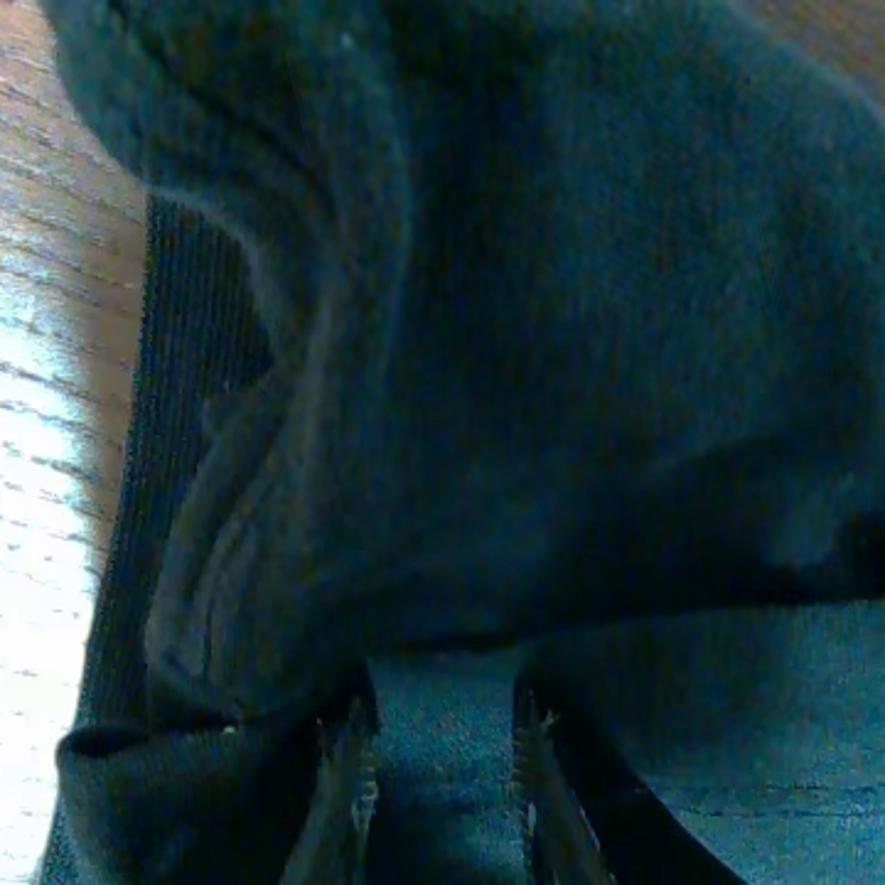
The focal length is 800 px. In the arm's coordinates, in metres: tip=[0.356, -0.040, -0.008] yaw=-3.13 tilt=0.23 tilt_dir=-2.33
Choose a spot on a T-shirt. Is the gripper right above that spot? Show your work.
T-shirt: at (672, 426)
Going straight down, the gripper lands at: (434, 726)
Gap right in the image ≈ 0.025 m
Gap up in the image ≈ 0.037 m
Image right, in the arm's axes = (cos(yaw), sin(yaw)) = (cos(-3.13), sin(-3.13)) = (-1.000, -0.012)
Image up, in the arm's axes = (-sin(yaw), cos(yaw)) = (0.012, -1.000)
Move = gap right * image right + gap up * image up = 0.025 * (-1.000, -0.012) + 0.037 * (0.012, -1.000) = (-0.025, -0.037) m
New position = tip + move = (0.356, -0.040) + (-0.025, -0.037) = (0.331, -0.077) m
Length of the move = sqrt((-0.025)^2 + (-0.037)^2) = 0.045 m
Lined up (within 0.02 m)? 0.045 >= 0.02, so no
